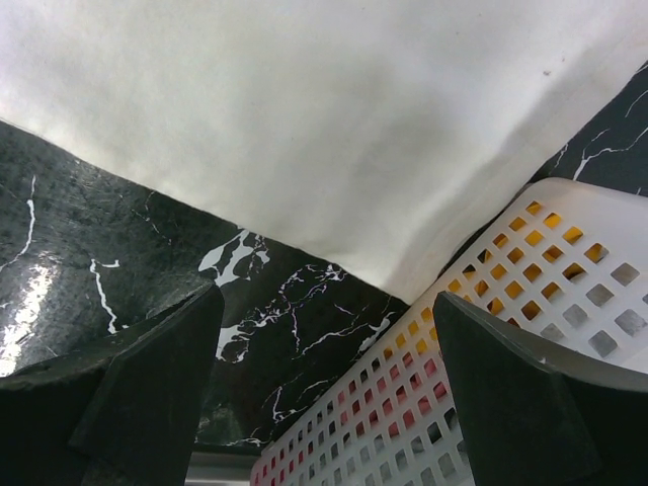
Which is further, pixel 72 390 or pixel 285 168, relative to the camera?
pixel 285 168

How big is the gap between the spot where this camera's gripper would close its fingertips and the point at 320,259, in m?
0.046

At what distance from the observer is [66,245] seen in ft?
0.504

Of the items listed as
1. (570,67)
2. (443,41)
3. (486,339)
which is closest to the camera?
(486,339)

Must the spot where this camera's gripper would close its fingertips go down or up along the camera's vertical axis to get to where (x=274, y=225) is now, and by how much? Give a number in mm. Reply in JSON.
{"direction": "up", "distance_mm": 29}

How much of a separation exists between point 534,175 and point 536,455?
0.511 ft

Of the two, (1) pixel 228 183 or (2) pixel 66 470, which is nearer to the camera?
(2) pixel 66 470

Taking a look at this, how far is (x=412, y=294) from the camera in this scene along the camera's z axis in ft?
0.694

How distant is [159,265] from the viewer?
170mm

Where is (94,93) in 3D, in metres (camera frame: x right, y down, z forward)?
(-0.074, -0.049, 0.125)

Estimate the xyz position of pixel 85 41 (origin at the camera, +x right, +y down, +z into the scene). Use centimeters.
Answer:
(-7.2, -6.1, 11.7)

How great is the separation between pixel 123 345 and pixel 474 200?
0.158 meters

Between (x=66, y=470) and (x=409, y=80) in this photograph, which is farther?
(x=409, y=80)

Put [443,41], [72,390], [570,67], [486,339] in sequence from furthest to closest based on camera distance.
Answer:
[570,67], [443,41], [486,339], [72,390]

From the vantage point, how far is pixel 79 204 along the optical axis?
14.6 centimetres

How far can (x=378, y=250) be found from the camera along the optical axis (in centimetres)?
19.2

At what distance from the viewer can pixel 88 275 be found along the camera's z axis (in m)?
0.164

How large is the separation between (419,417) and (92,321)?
149mm

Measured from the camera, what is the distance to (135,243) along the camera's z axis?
0.161m

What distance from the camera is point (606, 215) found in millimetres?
145

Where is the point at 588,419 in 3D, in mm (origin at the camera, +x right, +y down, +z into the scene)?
(40, 26, 60)

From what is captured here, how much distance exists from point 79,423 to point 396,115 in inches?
5.51

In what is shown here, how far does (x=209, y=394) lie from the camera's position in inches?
8.88

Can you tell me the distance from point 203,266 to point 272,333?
0.058 meters

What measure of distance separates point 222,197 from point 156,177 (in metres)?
0.025

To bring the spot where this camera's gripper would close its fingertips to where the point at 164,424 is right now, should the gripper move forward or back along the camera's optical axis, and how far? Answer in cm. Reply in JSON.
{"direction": "back", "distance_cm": 5.0}

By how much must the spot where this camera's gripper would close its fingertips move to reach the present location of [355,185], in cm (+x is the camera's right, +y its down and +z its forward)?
(1.4, -4.6, 2.1)
